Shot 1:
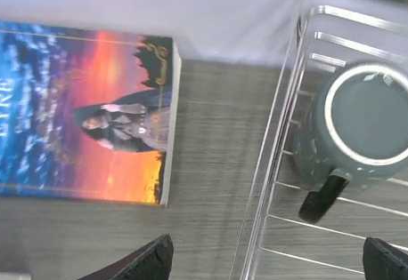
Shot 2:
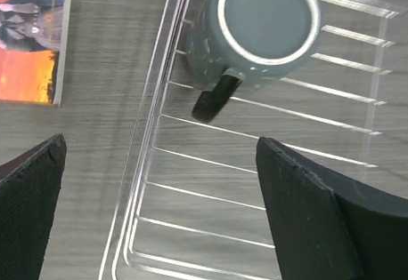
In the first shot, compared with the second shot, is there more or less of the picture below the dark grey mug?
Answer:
less
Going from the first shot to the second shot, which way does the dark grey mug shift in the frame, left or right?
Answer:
left
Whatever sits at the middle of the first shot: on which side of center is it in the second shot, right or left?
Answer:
left
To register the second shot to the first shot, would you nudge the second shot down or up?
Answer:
down
